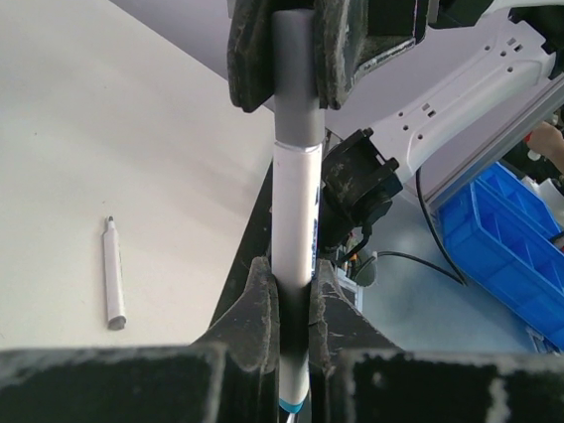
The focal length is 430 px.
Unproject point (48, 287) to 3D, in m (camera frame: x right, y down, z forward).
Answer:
(-0.178, 0.058, 0.331)

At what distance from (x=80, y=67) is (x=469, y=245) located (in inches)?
24.93

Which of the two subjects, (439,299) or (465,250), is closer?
(439,299)

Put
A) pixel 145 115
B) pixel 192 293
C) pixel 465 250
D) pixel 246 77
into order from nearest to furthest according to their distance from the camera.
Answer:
pixel 246 77 → pixel 192 293 → pixel 145 115 → pixel 465 250

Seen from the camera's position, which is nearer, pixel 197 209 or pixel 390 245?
pixel 197 209

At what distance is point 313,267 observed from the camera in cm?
11.8

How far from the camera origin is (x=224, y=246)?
1.524 ft

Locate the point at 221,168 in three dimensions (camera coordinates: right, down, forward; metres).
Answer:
(-0.077, -0.055, 0.555)

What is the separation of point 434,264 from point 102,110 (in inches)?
21.26

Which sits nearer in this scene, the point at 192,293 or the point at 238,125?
the point at 192,293

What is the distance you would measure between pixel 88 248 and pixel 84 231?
1.8cm

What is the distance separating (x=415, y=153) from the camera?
44.9 centimetres

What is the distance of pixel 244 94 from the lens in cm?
9.3

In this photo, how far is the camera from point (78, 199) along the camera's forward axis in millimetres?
400

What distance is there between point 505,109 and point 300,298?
765 mm

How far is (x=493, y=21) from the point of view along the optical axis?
2.147 ft

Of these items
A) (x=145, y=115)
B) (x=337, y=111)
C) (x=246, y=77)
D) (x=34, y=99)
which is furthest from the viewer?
(x=337, y=111)

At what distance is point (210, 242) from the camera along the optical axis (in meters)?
0.456

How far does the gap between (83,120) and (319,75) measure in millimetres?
447

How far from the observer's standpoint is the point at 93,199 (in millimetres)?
410

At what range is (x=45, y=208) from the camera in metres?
0.374

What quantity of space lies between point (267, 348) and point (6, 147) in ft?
1.346

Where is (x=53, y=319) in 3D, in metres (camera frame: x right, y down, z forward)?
(-0.167, 0.079, 0.317)
